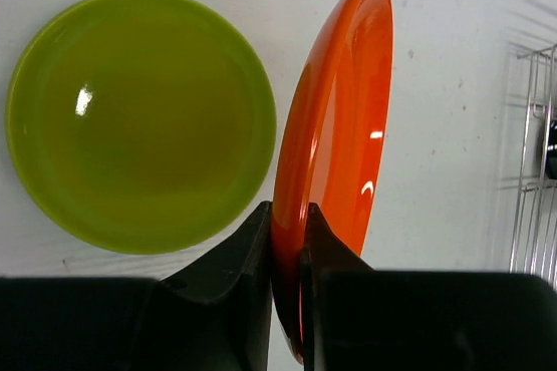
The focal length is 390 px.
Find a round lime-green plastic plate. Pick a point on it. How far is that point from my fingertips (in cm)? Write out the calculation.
Where the fingertips would meet: pixel (287, 210), depth ≈ 14.9 cm
Round lime-green plastic plate: pixel (141, 116), depth ≈ 22.3 cm
Forward = object depth - fingertip depth = 22.3 - 14.9 = 7.4 cm
Right of the fingertips ≈ -8.6 cm
Down from the fingertips ≈ -4.5 cm
Distance = sqrt(forward^2 + right^2 + down^2) = sqrt(7.4^2 + (-8.6)^2 + (-4.5)^2) = 12.2 cm
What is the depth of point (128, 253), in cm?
22.1
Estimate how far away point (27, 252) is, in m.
0.203
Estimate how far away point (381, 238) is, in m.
0.373
